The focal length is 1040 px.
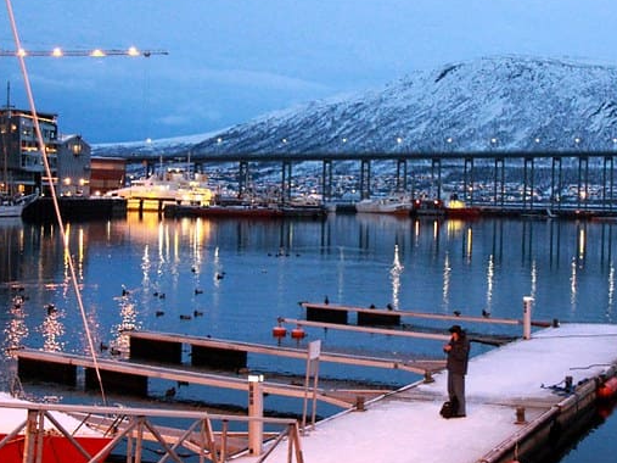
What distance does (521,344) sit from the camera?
31310 mm

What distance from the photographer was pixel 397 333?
113ft

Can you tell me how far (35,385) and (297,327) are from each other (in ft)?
48.1

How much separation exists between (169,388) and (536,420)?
40.1 feet

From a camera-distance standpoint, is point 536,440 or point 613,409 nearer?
point 536,440

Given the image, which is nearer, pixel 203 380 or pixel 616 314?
pixel 203 380

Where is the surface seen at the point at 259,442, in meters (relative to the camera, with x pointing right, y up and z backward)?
(-0.75, -3.28, -16.20)

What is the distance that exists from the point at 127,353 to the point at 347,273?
3536 centimetres

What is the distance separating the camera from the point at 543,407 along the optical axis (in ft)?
70.0

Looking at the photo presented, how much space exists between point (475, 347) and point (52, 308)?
17509 mm

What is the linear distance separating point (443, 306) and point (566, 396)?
2830 cm

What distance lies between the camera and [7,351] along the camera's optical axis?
3211 cm

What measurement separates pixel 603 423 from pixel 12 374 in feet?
51.4

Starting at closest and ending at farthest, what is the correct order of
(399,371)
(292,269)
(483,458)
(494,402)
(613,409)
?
(483,458) → (494,402) → (613,409) → (399,371) → (292,269)

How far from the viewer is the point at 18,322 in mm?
40109

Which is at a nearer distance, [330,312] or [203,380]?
[203,380]

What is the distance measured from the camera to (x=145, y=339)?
3273 cm

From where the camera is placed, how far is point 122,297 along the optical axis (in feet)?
166

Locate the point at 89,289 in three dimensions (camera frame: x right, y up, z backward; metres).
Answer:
(-11.32, -3.00, -54.02)

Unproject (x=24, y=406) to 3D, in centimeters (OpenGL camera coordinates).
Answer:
(-289, -179, -1071)

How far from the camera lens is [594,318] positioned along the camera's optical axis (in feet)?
151

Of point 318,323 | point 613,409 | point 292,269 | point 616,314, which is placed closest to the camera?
point 613,409

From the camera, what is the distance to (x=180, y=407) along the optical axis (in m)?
26.1
